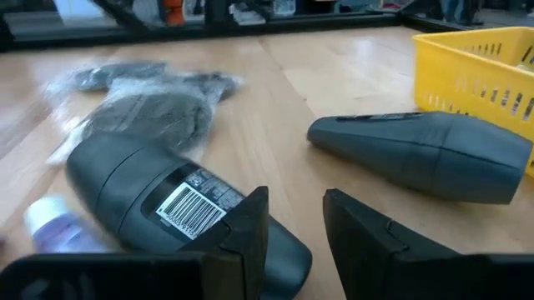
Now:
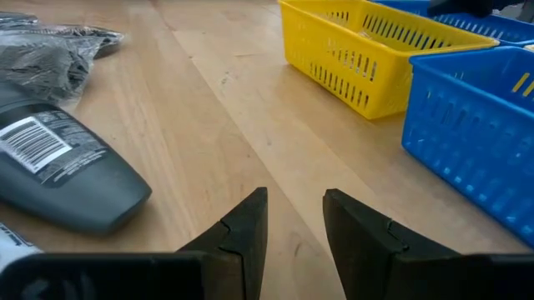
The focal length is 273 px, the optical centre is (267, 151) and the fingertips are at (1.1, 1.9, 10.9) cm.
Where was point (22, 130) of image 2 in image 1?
[181, 199]
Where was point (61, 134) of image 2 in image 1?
[213, 198]
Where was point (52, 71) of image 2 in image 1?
[181, 120]
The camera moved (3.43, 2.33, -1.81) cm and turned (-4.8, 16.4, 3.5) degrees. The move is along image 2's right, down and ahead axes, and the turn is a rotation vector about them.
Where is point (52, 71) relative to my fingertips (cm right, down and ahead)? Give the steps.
Match in image 1: (181, 120)
Lens distortion: small, but the shift is too small to rely on once the turn is undone
Depth by eye ≈ 19.1 cm
Right of the camera ≈ -15.4 cm
Down from the camera ≈ -5.7 cm
Offset = (right, down, depth) - fingertips = (-15.4, -5.7, 19.1) - (1.1, 1.9, 10.9) = (-16.5, -7.6, 8.2) cm
Between the fingers? no
